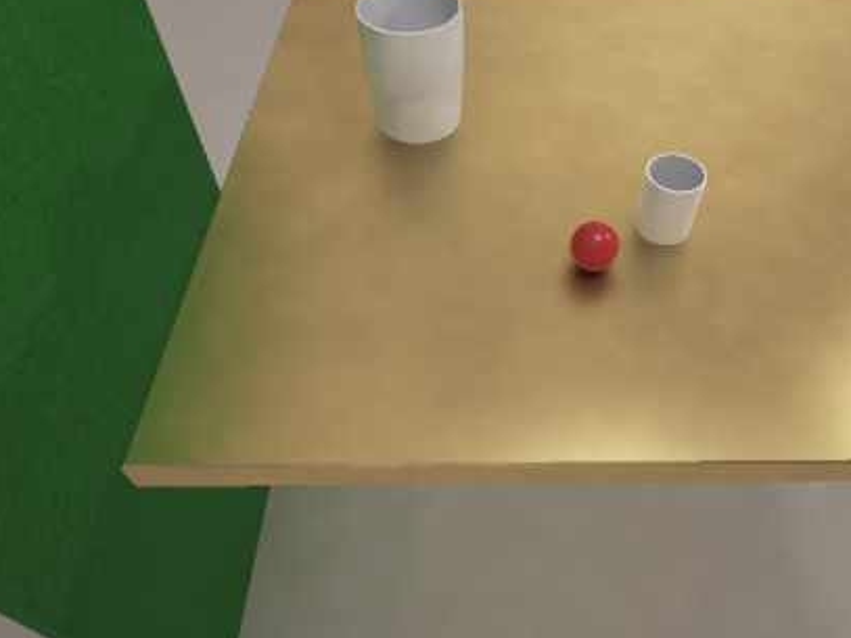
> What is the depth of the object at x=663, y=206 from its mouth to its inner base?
Approximately 5 centimetres.
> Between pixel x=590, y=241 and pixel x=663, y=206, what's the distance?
Approximately 7 centimetres.
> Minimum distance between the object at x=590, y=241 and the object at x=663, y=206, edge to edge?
Approximately 3 centimetres.
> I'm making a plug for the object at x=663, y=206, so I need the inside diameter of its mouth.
Approximately 4 centimetres.
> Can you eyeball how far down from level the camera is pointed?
Approximately 53 deg.
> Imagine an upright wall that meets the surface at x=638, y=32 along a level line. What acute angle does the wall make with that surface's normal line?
Approximately 0 deg.
